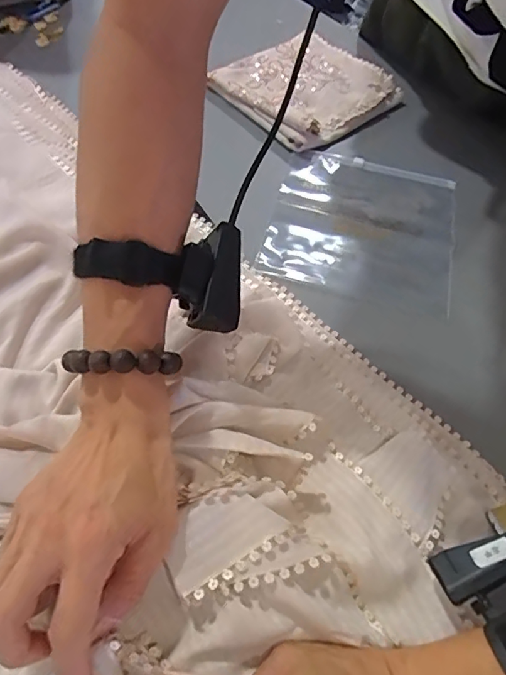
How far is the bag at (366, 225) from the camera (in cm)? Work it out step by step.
Edge pixels: (274, 208), (453, 252)
Real size ≈ 20.2 cm
Apparent size = √((453 - 274)² + (252 - 208)²) = 184 px
Focal length ≈ 500 px
Distance from the camera = focal length × real size / apparent size = 500 × 20.2 / 184 = 54.9 cm
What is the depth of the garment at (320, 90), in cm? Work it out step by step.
Edge pixels: (208, 73), (401, 99)
Real size ≈ 25.7 cm
Apparent size = √((401 - 208)² + (99 - 73)²) = 195 px
Distance from the camera = focal length × real size / apparent size = 500 × 25.7 / 195 = 65.9 cm
